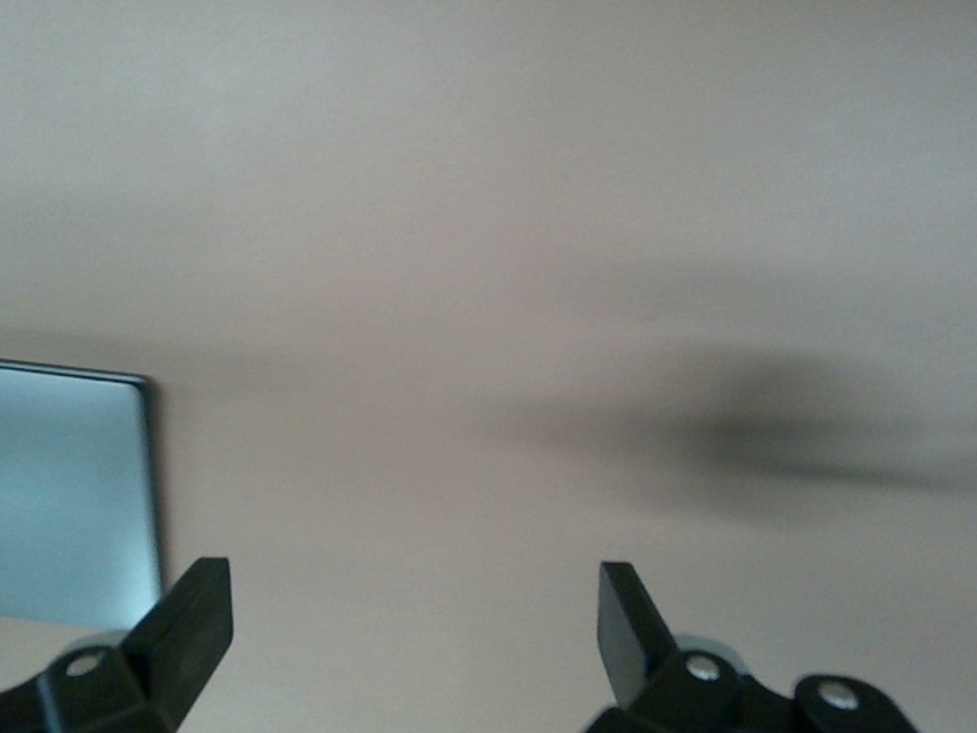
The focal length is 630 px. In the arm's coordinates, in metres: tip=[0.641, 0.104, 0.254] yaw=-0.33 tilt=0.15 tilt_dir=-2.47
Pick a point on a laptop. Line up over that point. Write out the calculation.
Laptop: pixel (49, 537)
Going straight down, the gripper lands at: (473, 345)
Error right in the image ≈ -0.317 m
Error up in the image ≈ -0.150 m
Image right, in the arm's axes = (cos(yaw), sin(yaw)) = (cos(-0.33), sin(-0.33)) = (0.946, -0.324)
Image up, in the arm's axes = (-sin(yaw), cos(yaw)) = (0.324, 0.946)
Move = error right × image right + error up × image up = -0.317 × (0.946, -0.324) + (-0.150) × (0.324, 0.946) = (-0.348, -0.039) m
New position = tip + move = (0.641, 0.104) + (-0.348, -0.039) = (0.293, 0.065) m
Length of the move = √((-0.348)² + (-0.039)²) = 0.350 m
Lined up to begin with (within 0.02 m)? 0.350 ≥ 0.02, so no
